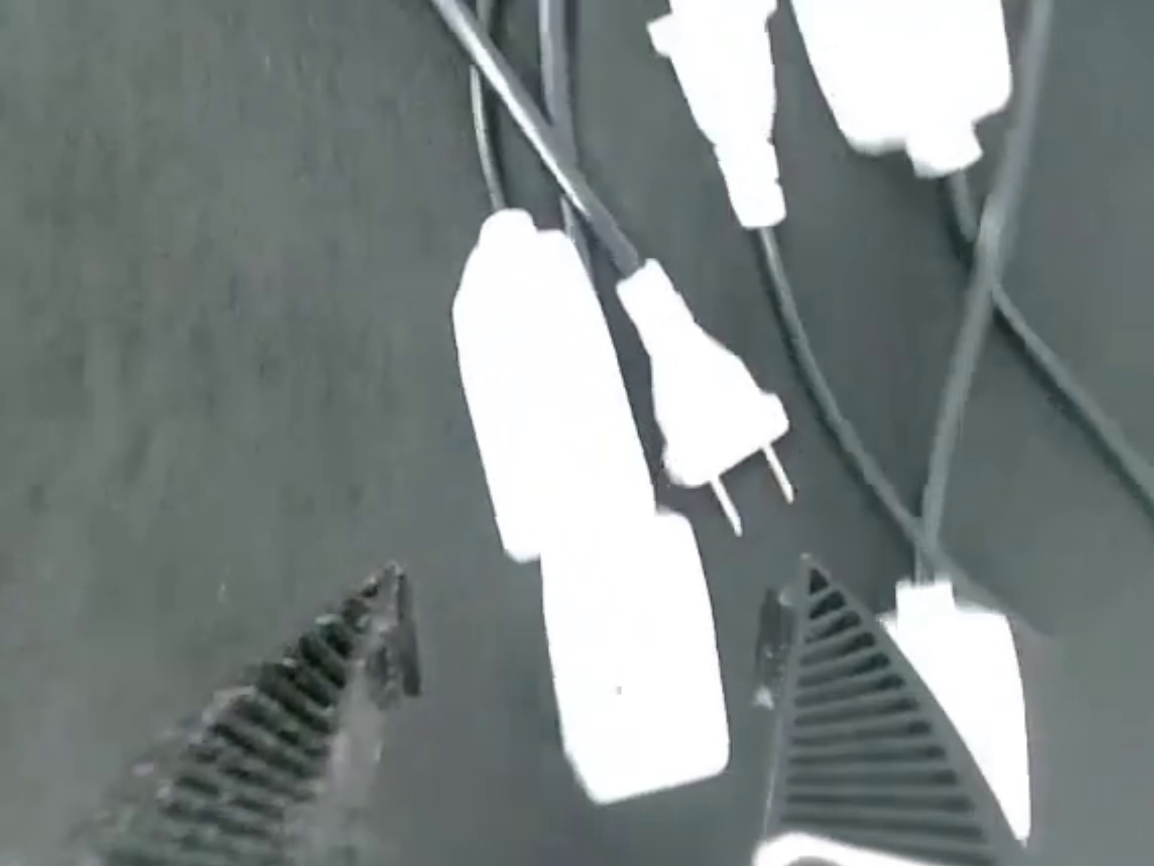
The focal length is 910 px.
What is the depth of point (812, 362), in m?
0.192
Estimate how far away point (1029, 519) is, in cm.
21.2
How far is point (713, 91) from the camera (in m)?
0.175
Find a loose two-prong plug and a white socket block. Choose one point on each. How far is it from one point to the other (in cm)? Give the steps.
Loose two-prong plug: at (711, 404), depth ~ 18.4 cm
White socket block: at (640, 677), depth ~ 19.2 cm
Difference across the image ~ 5.8 cm
Depth difference = 19.2 - 18.4 = 0.8 cm
Straight-line distance = sqrt(difference across the image**2 + depth difference**2) = sqrt(5.8**2 + 0.8**2) = 5.9 cm
